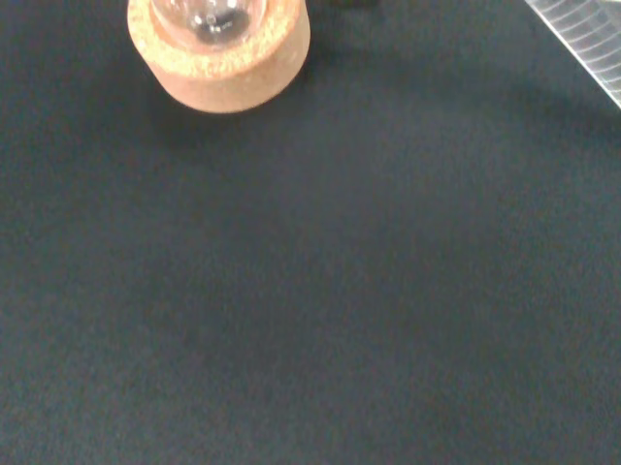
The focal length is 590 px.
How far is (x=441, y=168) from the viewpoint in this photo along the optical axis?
259mm

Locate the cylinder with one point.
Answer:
(584, 40)

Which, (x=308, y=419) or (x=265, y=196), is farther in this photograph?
(x=265, y=196)

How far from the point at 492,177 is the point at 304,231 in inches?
3.30

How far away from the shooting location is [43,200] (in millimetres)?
276

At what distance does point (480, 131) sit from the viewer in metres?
0.262

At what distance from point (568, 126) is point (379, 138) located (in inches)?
3.17

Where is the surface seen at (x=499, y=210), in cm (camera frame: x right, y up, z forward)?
(7.8, 1.0, 25.0)

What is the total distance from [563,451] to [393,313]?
0.079 meters

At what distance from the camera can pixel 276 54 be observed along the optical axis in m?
0.257

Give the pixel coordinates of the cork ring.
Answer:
[228,68]

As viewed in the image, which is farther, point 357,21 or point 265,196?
point 357,21

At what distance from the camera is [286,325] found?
0.245 metres

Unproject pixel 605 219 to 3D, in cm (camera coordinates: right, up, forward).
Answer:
(11.9, 0.6, 24.4)

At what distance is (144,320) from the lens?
25.3cm

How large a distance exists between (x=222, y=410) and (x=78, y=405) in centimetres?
6.0

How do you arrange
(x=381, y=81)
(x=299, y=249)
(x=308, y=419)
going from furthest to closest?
(x=381, y=81) > (x=299, y=249) > (x=308, y=419)

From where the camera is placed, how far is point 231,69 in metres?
0.252

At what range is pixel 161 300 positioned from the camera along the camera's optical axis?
25.5cm
